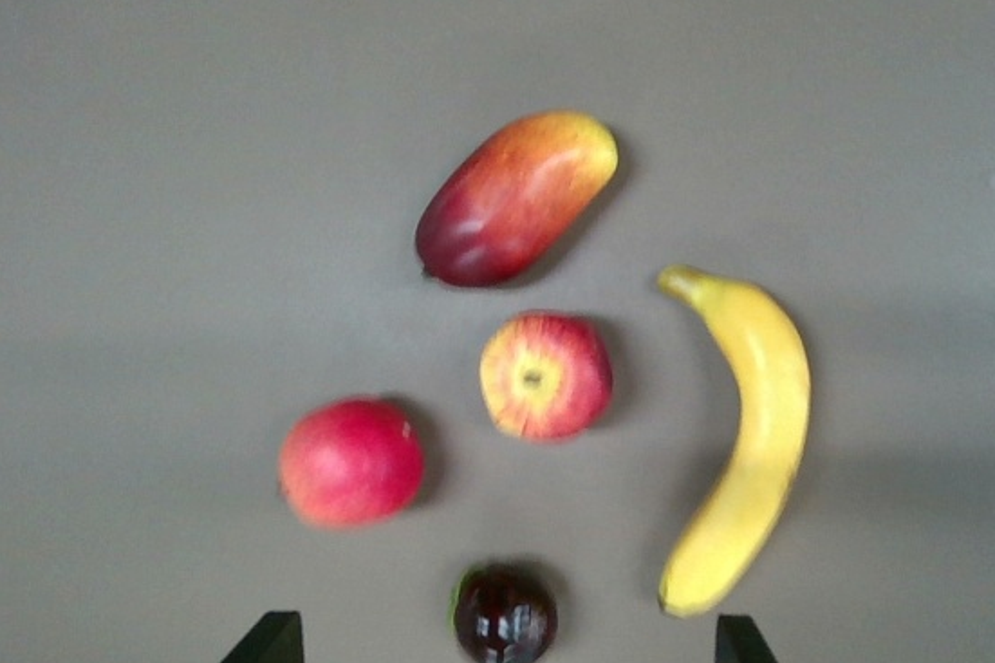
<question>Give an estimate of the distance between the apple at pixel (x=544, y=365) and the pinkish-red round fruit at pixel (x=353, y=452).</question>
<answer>4.6 in</answer>
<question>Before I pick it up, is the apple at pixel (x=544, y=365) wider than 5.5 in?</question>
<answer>no</answer>
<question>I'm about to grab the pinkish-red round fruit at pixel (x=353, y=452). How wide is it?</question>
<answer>3.1 in</answer>
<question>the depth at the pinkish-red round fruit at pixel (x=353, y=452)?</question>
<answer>14.9 in</answer>
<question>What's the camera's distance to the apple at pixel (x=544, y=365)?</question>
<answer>13.8 in</answer>
